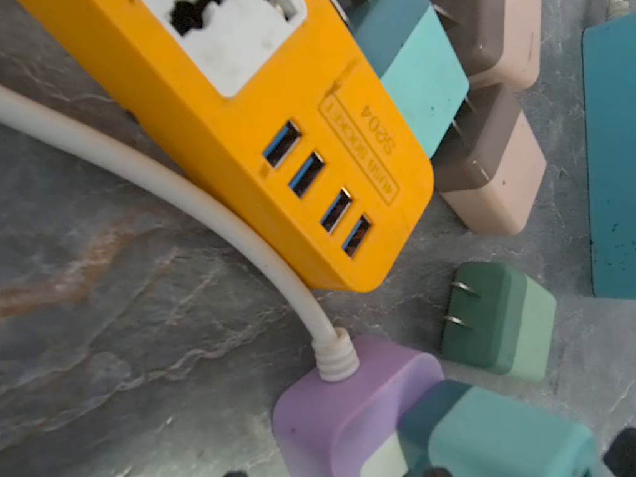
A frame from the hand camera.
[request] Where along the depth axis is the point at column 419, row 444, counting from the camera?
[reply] Roughly 11.7 cm.
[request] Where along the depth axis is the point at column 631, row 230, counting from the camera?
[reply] Roughly 24.7 cm.
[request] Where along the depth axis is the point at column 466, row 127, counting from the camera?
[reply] Roughly 16.6 cm.
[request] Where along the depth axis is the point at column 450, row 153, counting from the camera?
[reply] Roughly 16.4 cm.
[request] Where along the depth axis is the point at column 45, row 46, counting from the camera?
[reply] Roughly 10.2 cm.
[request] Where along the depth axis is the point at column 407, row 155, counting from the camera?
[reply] Roughly 12.7 cm.
